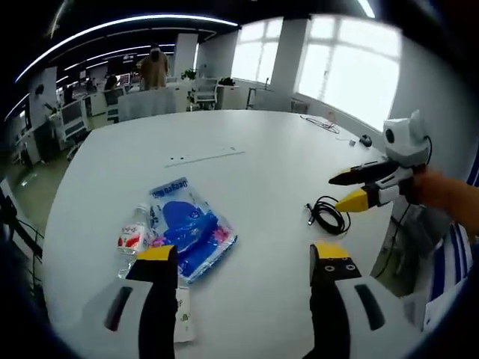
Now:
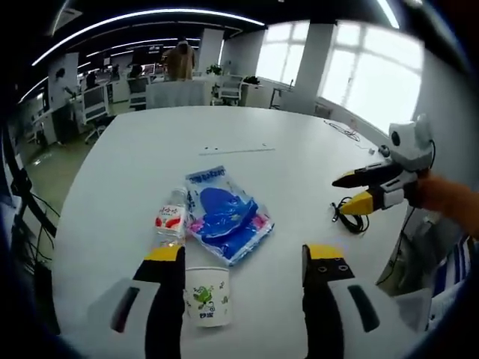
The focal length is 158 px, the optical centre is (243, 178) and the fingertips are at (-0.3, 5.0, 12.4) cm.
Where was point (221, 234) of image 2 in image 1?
[178, 251]
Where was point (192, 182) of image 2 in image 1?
[155, 197]
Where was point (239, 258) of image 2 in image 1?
[198, 275]
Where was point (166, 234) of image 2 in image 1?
[127, 253]
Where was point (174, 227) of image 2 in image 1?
[133, 246]
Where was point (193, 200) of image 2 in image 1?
[156, 215]
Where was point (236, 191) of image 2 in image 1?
[198, 202]
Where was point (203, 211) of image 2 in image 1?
[166, 226]
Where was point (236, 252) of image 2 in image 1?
[195, 269]
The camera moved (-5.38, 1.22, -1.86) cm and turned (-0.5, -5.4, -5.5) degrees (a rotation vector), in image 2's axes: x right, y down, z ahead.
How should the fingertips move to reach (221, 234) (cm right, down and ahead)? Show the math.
Match in image 1: (178, 251)
Lens distortion: too large to triangulate
Depth by eye ≈ 23.9 cm
Right of the camera ≈ -3.6 cm
Down from the camera ≈ 9.0 cm
Offset = (right, down, depth) - fingertips = (-3.6, 9.0, 23.9) - (-0.3, 5.0, 12.4) = (-3.3, 4.0, 11.5) cm
Between the fingers? no
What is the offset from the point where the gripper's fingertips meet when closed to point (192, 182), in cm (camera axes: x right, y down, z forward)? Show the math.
Match in image 1: (155, 197)
Lens distortion: too large to triangulate
Depth by eye ≈ 36.2 cm
Right of the camera ≈ -12.2 cm
Down from the camera ≈ 1.1 cm
Offset = (right, down, depth) - fingertips = (-12.2, 1.1, 36.2) - (-0.3, 5.0, 12.4) = (-11.9, -3.9, 23.8) cm
Between the fingers? no
